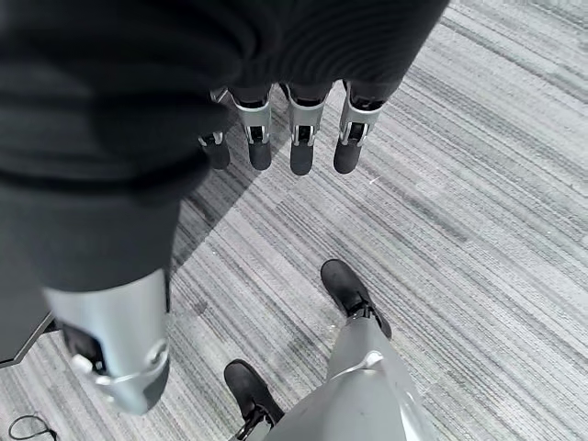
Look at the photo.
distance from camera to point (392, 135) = 59.6 cm.
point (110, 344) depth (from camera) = 7.3 cm.
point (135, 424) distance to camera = 67.4 cm.
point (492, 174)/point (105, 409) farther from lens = Point (105, 409).
